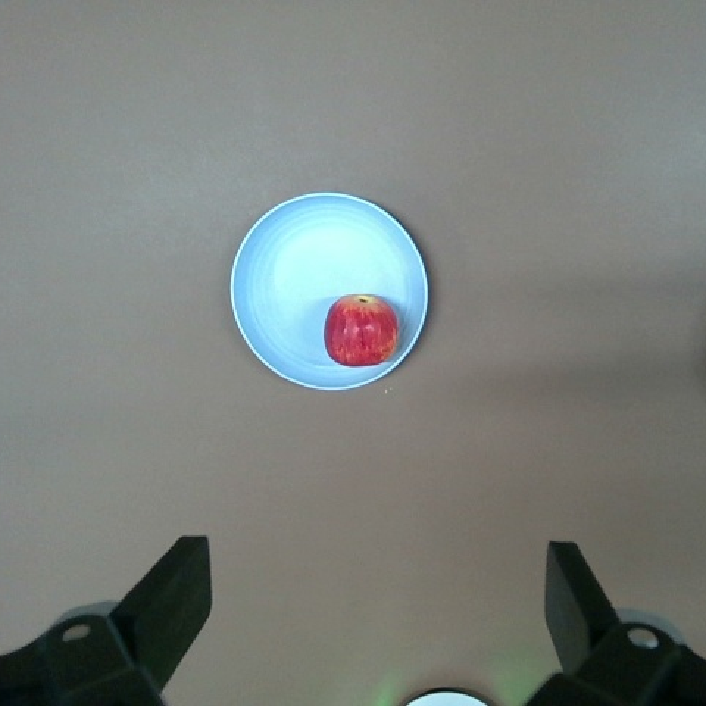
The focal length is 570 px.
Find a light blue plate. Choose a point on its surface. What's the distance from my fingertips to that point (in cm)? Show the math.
Where the fingertips would meet: pixel (379, 574), depth ≈ 16.4 cm
Light blue plate: pixel (316, 249), depth ≈ 58.2 cm
Ahead = object depth − fingertip depth = 58.2 − 16.4 = 41.8 cm
Right of the fingertips ≈ -9.0 cm
Down from the fingertips ≈ -17.4 cm
Total distance = √(ahead² + right² + down²) = √(41.8² + (-9.0)² + (-17.4)²) = 46.2 cm
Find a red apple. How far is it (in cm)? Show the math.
Location: (362, 319)
Opposite edges: (325, 330), (397, 330)
Size in pixels = 397 − 325 = 72 px
Physical size ≈ 6.9 cm
Distance from the camera = focal length × physical size ÷ size in pixels = 570 × 6.9 ÷ 72 = 54.6 cm
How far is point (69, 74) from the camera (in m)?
0.557
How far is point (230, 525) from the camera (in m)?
0.659
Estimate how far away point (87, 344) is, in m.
0.617
